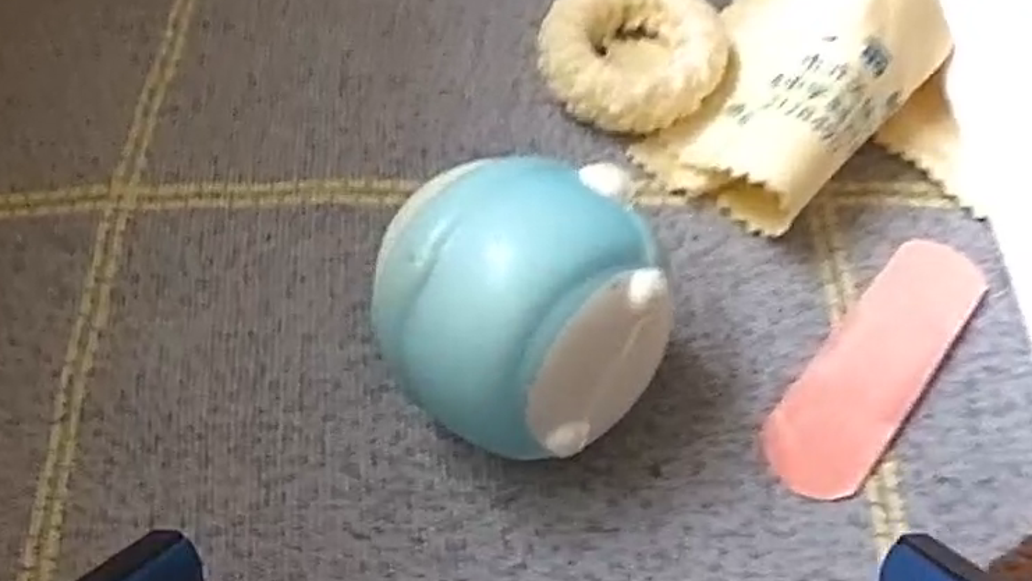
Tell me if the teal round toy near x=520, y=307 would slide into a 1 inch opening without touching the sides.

No.

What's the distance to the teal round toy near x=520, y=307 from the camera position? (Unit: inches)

5.7 inches.

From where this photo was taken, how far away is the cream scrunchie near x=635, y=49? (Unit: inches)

9.1 inches.

